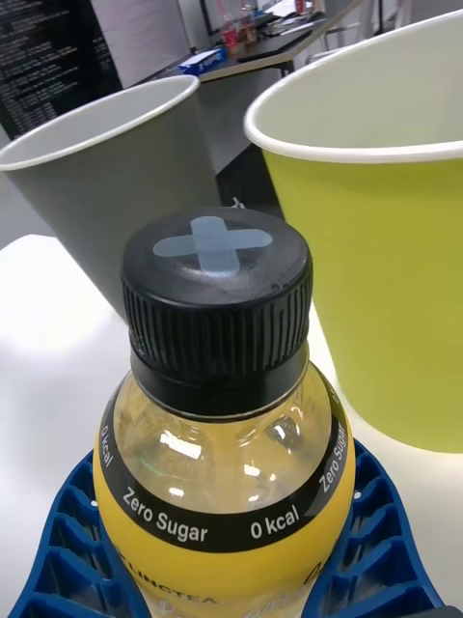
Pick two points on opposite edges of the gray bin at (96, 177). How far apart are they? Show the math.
True size ≈ 17.2 cm
Edges: (57, 236), (199, 117)
Size in the image = √((199 − 57)² + (236 − 117)²) = 185 px
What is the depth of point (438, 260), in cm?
15.0
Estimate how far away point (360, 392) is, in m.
0.267
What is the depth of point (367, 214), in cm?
14.9
